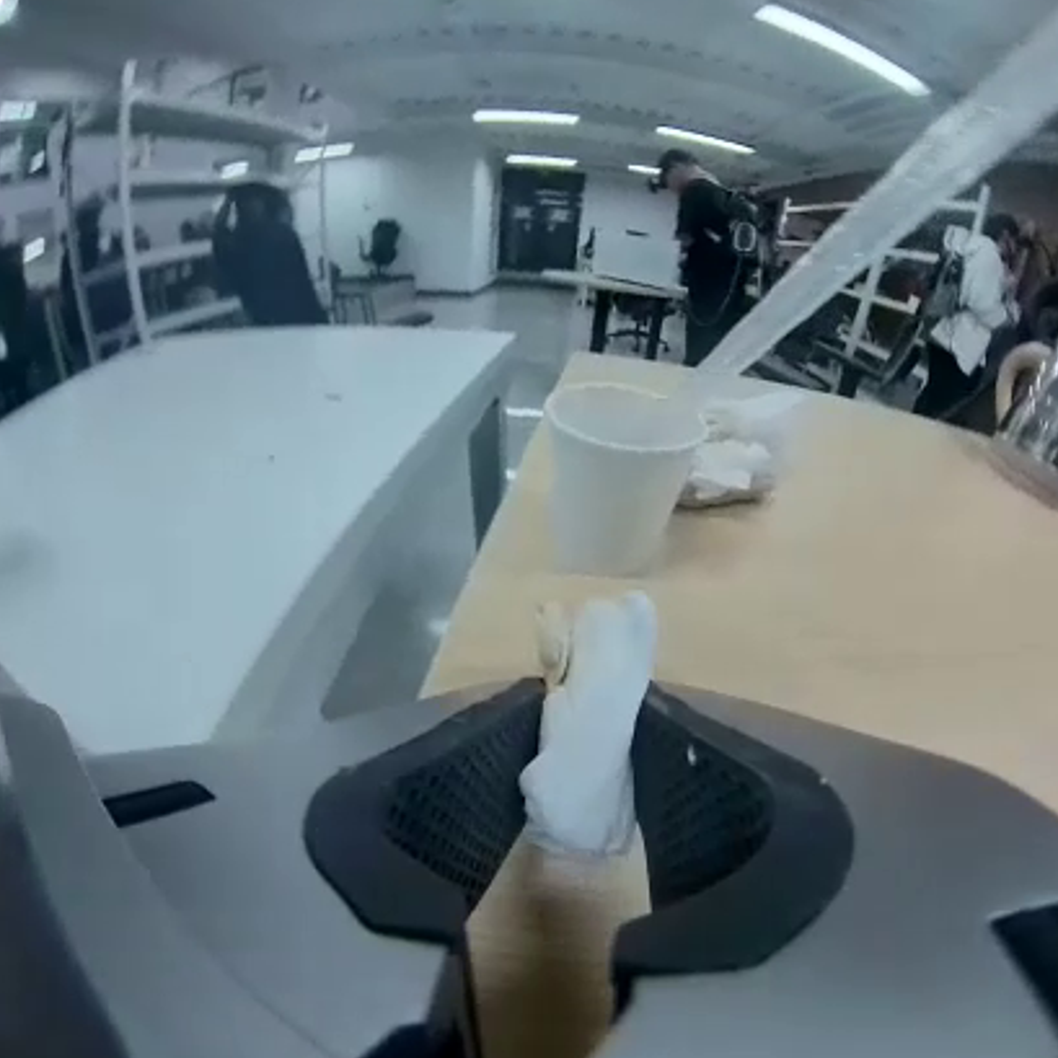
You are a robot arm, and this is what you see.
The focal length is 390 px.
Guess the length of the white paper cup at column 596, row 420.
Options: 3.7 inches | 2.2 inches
3.7 inches
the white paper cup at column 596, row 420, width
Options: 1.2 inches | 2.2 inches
2.2 inches
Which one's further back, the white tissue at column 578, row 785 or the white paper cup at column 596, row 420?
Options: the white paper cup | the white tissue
the white paper cup
